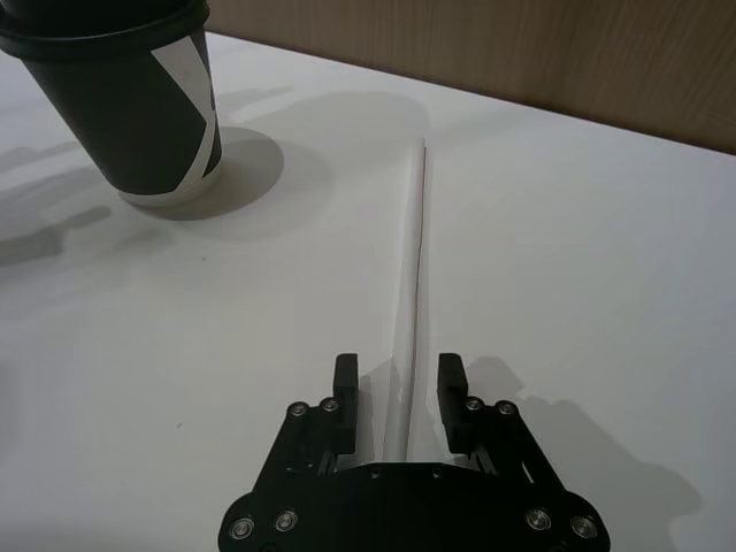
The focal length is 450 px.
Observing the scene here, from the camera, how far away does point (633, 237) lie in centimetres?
24.1

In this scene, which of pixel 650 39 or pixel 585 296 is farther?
pixel 650 39

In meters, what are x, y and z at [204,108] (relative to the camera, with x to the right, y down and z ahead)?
(-0.081, -0.084, 0.226)

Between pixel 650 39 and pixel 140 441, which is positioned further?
pixel 650 39

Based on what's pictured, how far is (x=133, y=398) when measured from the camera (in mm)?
187

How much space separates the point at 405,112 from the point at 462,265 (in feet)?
0.447

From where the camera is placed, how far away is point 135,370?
0.640 ft

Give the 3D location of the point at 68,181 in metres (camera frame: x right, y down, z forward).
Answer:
(-0.180, -0.058, 0.271)

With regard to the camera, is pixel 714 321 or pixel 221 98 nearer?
pixel 714 321

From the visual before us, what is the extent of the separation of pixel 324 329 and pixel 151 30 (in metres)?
0.143

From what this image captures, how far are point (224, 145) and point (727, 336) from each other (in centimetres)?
29.4

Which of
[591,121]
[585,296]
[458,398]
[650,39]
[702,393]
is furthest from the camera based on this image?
[591,121]

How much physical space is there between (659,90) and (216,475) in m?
0.316

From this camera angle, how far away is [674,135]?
0.285 m

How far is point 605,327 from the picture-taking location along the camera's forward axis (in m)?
0.209

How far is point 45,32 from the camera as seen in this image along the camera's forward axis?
6.86 inches

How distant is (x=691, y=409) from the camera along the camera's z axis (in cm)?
18.5

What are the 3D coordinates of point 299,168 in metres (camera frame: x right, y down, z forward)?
(-0.040, -0.066, 0.276)

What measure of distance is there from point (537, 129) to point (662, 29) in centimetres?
8.1

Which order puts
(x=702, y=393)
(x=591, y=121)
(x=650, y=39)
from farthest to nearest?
(x=591, y=121)
(x=650, y=39)
(x=702, y=393)

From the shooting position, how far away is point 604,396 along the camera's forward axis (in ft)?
0.621

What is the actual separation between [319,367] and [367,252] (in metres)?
0.068

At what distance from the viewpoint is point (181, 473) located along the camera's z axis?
168mm
